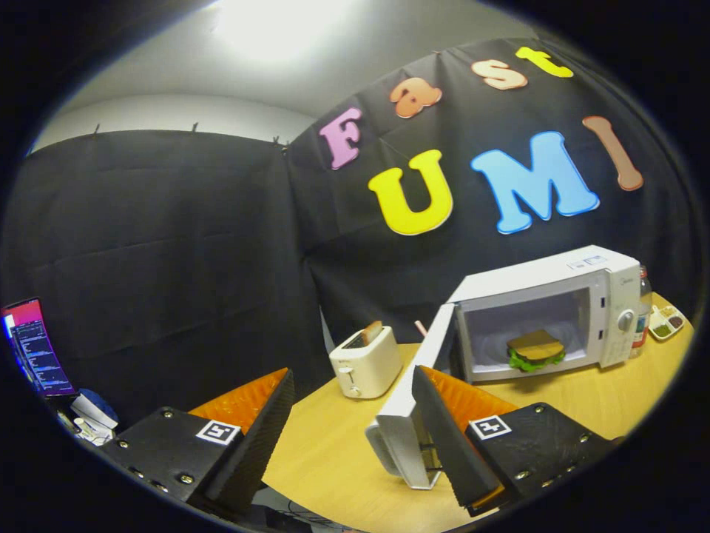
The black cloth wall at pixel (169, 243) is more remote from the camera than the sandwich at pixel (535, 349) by 36.0 cm.
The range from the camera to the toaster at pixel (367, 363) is 51.7 cm.
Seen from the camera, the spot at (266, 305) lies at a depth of 93.2 cm.
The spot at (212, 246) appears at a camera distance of 82.9 cm.
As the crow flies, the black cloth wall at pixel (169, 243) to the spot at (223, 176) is 43.9 cm.
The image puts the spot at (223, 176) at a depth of 91.9 cm.
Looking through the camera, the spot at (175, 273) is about 70.0 cm away.
